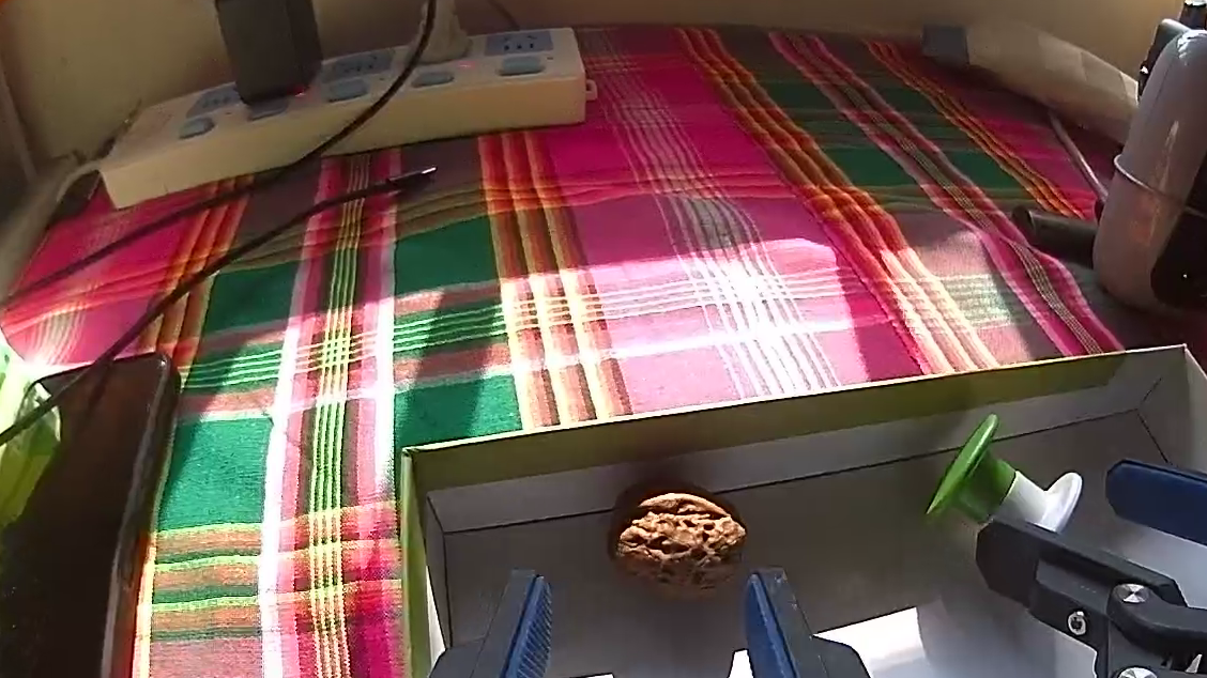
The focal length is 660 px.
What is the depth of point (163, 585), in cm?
14.0
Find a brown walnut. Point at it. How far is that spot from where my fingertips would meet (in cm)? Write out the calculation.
Where the fingertips would meet: pixel (644, 591), depth ≈ 13.1 cm
Brown walnut: pixel (676, 539), depth ≈ 13.3 cm
Forward = object depth - fingertip depth = 13.3 - 13.1 = 0.2 cm
Right of the fingertips ≈ 0.7 cm
Down from the fingertips ≈ -1.0 cm
Distance = sqrt(forward^2 + right^2 + down^2) = sqrt(0.2^2 + 0.7^2 + (-1.0)^2) = 1.2 cm
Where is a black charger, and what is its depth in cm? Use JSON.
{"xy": [268, 26], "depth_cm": 22.7}
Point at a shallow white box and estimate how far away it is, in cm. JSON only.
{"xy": [861, 432], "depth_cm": 15.9}
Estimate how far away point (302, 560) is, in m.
0.148
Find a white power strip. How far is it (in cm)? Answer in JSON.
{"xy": [341, 109], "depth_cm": 25.4}
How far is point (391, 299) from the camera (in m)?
0.207
